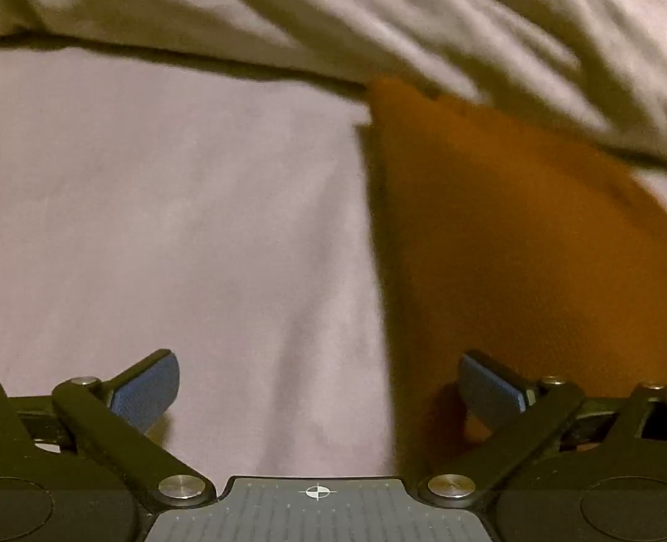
Judging by depth only, is pixel (127,129) nearer to the viewer than pixel (97,435)? Return a boolean.
Answer:
False
What's the depth of pixel (55,89) in this frame, in centimeters?
Answer:
27.0 cm
Distance from pixel (615,73) to pixel (127,129), in centimeters?
Answer:
38.3 cm
